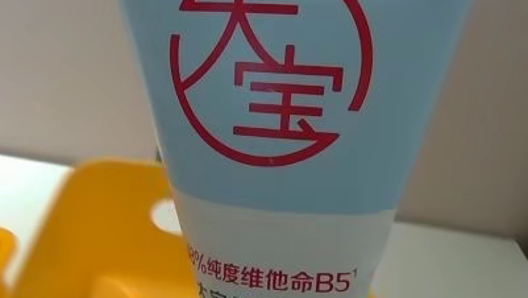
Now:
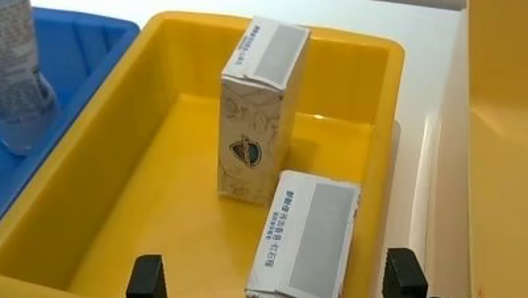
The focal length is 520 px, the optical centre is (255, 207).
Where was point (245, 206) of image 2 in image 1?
out of view
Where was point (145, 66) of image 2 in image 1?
out of view
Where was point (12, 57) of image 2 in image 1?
out of view
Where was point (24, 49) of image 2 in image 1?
out of view
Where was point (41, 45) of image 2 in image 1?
out of view
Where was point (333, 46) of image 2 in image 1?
out of view
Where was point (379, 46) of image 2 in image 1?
out of view
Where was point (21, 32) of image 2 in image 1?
out of view
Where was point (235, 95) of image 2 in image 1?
out of view
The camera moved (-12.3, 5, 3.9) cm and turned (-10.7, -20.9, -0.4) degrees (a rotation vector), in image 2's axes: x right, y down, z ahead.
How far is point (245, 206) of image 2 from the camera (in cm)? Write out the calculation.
Match in image 1: out of view, so can't triangulate
Depth ~ 32.7 cm
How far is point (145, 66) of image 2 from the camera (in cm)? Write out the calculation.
Match in image 1: out of view, so can't triangulate
Depth ~ 33.9 cm
